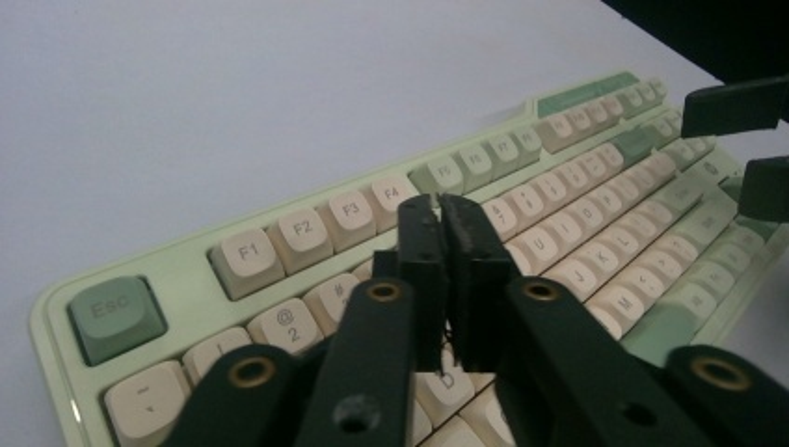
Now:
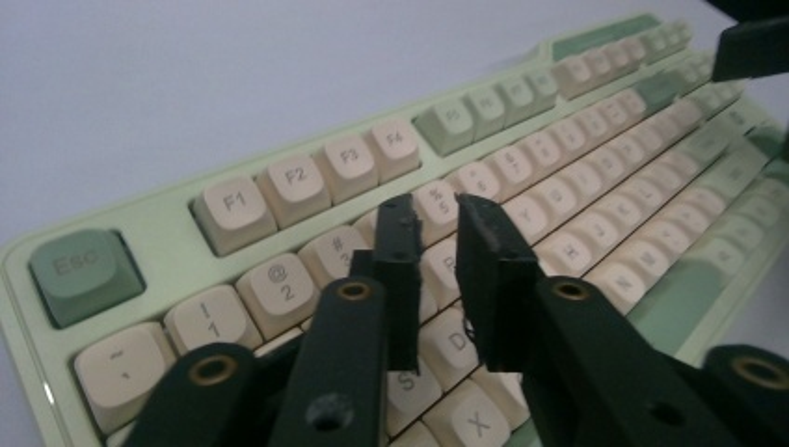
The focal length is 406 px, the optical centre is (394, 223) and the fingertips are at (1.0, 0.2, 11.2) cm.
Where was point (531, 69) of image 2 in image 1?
[517, 127]
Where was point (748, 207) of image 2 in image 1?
[721, 253]
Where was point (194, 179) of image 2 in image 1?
[210, 231]
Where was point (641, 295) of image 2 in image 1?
[618, 337]
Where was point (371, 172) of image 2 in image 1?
[370, 223]
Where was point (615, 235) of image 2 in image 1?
[593, 281]
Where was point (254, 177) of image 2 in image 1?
[265, 229]
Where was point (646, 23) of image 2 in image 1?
[624, 81]
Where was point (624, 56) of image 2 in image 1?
[603, 113]
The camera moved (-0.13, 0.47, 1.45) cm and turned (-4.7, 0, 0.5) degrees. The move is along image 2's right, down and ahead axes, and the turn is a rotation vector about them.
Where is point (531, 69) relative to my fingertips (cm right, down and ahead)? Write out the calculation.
Same point in image 1: (517, 127)
Lens distortion: small
Corrected for the turn = (517, 127) rotated by (4.7, 0, -0.5) degrees = (519, 90)
Shift in y = 90 - 69 = 21 px
Pixels from centre = 90 - 223 = -133 px
Depth = (focal length * move down - pixels from centre * move ahead) / shift = (406 * 0.47 - (-133) * 1.45) / 21 = (190.82 - (-192.85)) / 21 = 383.67 / 21 = 18.3 cm
Right of the camera = (x - centre x) * depth / focal length = (531 - 394) * 18.3 / 406 = 6.2 cm
Down from the camera = (y - centre y) * depth / focal length = (69 - 223) * 18.3 / 406 = -6.9 cm
Offset = (right, down, depth) - fingertips = (6.2, -6.9, 18.3) - (1.0, 0.2, 11.2) = (5.2, -7.1, 7.1) cm
Between the fingers? no
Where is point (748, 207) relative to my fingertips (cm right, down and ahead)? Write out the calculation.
Same point in image 1: (721, 253)
Lens distortion: small
Corrected for the turn = (721, 253) rotated by (4.7, 0, -0.5) degrees = (720, 217)
Shift in x = 720 - 748 = -28 px
Pixels from centre = 720 - 394 = 326 px
Depth = (focal length * move right - pixels from centre * move ahead) / shift = (406 * (-0.13) - 326 * 1.45) / (-28) = (-52.78 - 472.7) / (-28) = -525.48 / (-28) = 18.8 cm
Right of the camera: about 16.6 cm
Down from the camera: about -0.8 cm
Offset = (right, down, depth) - fingertips = (16.6, -0.8, 18.8) - (1.0, 0.2, 11.2) = (15.6, -1.0, 7.6) cm
Between the fingers? no
